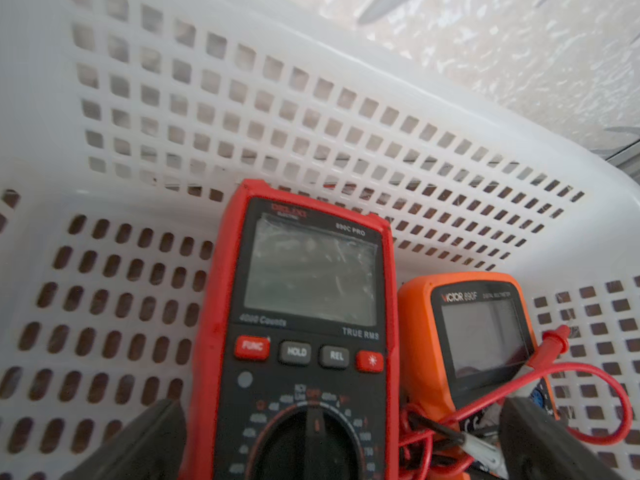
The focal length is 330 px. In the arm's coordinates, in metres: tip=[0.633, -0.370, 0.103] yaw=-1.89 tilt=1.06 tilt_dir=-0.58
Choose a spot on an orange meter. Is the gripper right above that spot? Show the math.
Orange meter: at (479, 333)
Where the gripper would land: (317, 418)
Offset right in the image ≈ 0.091 m
Offset up in the image ≈ 0.039 m
Image right, in the arm's axes = (cos(yaw), sin(yaw)) = (cos(-1.89), sin(-1.89)) = (-0.314, -0.949)
Image up, in the arm's axes = (-sin(yaw), cos(yaw)) = (0.949, -0.314)
Move = offset right × image right + offset up × image up = 0.091 × (-0.314, -0.949) + 0.039 × (0.949, -0.314) = (0.008, -0.099) m
Goal = tip + move = (0.633, -0.370) + (0.008, -0.099) = (0.641, -0.469) m
Length of the move = √(0.008² + (-0.099)²) = 0.099 m
Lined up (within 0.02 m)? 0.099 ≥ 0.02, so no
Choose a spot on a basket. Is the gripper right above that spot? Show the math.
Basket: at (637, 221)
Where the gripper would land: (317, 418)
Offset right in the image ≈ 0.175 m
Offset up in the image ≈ 0.094 m
Image right, in the arm's axes = (cos(yaw), sin(yaw)) = (cos(-1.89), sin(-1.89)) = (-0.314, -0.949)
Image up, in the arm's axes = (-sin(yaw), cos(yaw)) = (0.949, -0.314)
Move = offset right × image right + offset up × image up = 0.175 × (-0.314, -0.949) + 0.094 × (0.949, -0.314) = (0.034, -0.196) m
Goal = tip + move = (0.633, -0.370) + (0.034, -0.196) = (0.667, -0.566) m
Length of the move = √(0.034² + (-0.196)²) = 0.199 m
Lined up (within 0.02 m)? 0.199 ≥ 0.02, so no
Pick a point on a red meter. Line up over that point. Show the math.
Red meter: at (305, 293)
Where the gripper would land: (317, 418)
Offset right in the image ≈ -0.005 m
Offset up in the image ≈ 0.041 m
Image right, in the arm's axes = (cos(yaw), sin(yaw)) = (cos(-1.89), sin(-1.89)) = (-0.314, -0.949)
Image up, in the arm's axes = (-sin(yaw), cos(yaw)) = (0.949, -0.314)
Move = offset right × image right + offset up × image up = -0.005 × (-0.314, -0.949) + 0.041 × (0.949, -0.314) = (0.040, -0.008) m
Goal = tip + move = (0.633, -0.370) + (0.040, -0.008) = (0.673, -0.378) m
Length of the move = √(0.040² + (-0.008)²) = 0.041 m
Lined up already (within 0.02 m)? 0.041 ≥ 0.02, so no
